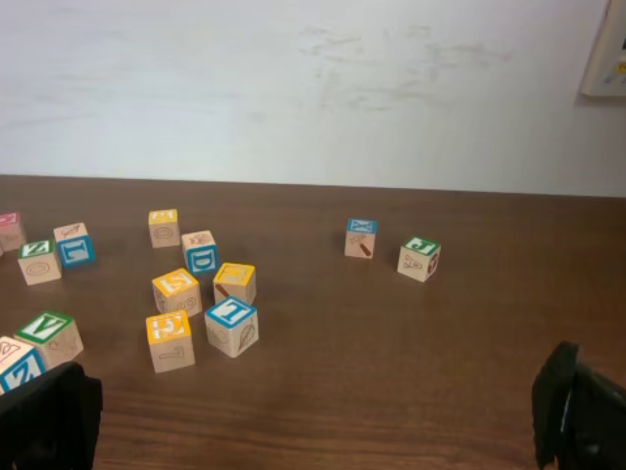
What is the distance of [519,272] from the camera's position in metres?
0.447

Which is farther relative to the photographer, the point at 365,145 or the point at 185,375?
the point at 365,145

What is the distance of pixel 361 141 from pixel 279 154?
118 millimetres

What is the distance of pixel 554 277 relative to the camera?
1.452 feet

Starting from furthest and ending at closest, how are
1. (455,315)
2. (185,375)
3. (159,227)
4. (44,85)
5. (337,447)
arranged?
(44,85)
(159,227)
(455,315)
(185,375)
(337,447)

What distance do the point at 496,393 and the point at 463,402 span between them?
28 mm

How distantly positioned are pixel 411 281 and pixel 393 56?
0.973 feet

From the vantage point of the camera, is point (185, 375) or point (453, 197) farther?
point (453, 197)

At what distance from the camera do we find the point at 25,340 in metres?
0.293

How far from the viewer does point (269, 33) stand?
20.79 inches

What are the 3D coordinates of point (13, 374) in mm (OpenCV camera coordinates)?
(-201, 93, 274)

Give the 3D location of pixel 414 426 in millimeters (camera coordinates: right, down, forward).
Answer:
(67, 126, 282)

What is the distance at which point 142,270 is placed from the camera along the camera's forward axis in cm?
42.4

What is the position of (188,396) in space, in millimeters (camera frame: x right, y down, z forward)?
(-88, 113, 294)

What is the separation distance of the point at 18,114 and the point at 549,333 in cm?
70.6

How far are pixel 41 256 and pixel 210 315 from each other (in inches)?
7.68

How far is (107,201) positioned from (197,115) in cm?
17.0

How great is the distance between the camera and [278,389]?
30.3cm

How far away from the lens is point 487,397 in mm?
305

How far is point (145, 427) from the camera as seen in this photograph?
0.889 ft

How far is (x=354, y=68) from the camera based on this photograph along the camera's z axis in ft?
1.801

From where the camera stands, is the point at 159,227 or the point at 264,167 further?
the point at 264,167

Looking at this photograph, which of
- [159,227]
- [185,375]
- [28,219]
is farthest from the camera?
[28,219]
